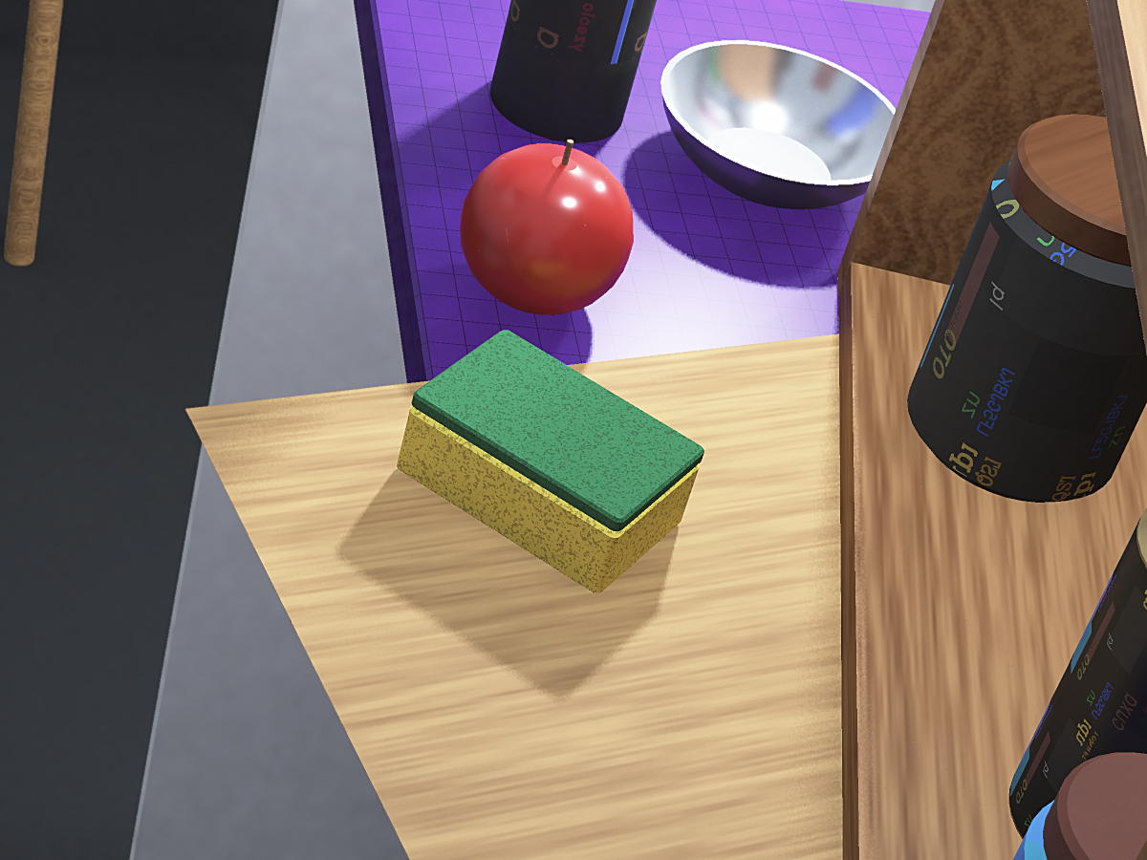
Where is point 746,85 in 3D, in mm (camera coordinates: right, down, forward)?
(77, -154, 1117)

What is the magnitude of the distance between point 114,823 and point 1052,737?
1.22 meters

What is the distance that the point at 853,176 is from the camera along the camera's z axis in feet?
3.58

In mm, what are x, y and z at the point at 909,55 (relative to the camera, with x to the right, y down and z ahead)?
(162, -180, 1208)

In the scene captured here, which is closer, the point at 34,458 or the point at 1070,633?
the point at 1070,633

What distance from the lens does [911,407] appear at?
94.0 cm

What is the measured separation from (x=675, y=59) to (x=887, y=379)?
0.20 metres

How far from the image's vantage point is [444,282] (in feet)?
3.21

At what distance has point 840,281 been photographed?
103.5 cm

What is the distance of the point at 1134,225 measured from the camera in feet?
2.06

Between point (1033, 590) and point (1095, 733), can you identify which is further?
point (1033, 590)

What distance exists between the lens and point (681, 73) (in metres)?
1.09

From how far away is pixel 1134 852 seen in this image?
640 millimetres

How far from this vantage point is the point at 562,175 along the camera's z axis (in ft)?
3.10

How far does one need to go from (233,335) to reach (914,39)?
0.48 m

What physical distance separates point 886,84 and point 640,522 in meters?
0.40

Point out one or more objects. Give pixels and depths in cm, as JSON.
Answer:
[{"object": "sponge", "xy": [549, 459], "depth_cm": 85.3}, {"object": "jar", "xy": [1039, 327], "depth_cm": 87.5}]
